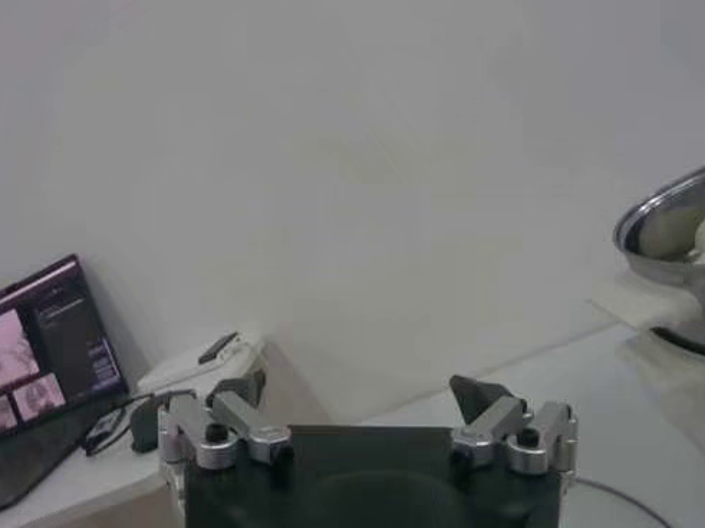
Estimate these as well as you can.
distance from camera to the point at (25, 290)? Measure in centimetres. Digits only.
78.9
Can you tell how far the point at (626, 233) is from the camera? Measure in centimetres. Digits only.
44.0
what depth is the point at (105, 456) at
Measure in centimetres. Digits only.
55.0
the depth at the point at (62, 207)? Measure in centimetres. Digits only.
76.8
